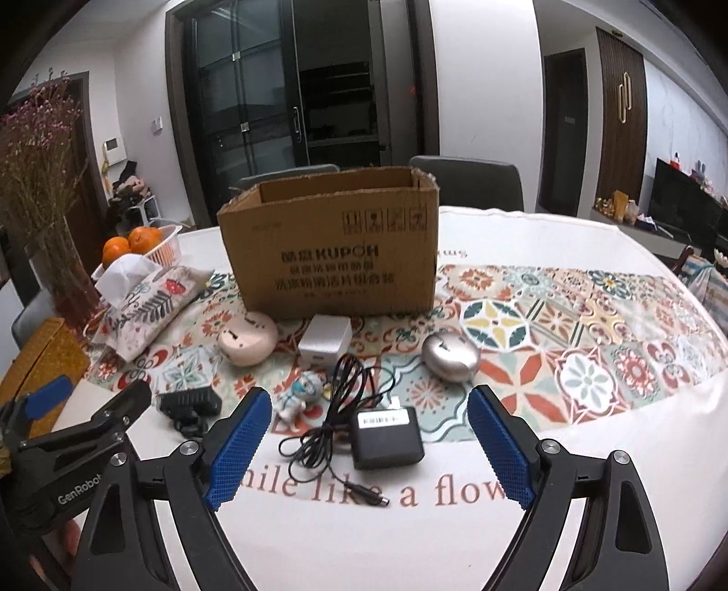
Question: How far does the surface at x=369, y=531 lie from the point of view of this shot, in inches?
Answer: 6.0 in

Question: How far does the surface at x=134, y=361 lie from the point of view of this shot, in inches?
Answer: 11.6 in

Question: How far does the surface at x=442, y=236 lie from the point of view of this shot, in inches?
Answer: 19.9 in

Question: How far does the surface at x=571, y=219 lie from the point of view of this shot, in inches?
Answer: 23.0 in

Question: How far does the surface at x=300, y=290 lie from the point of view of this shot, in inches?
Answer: 12.0 in

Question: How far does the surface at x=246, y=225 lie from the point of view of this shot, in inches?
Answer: 10.0 in

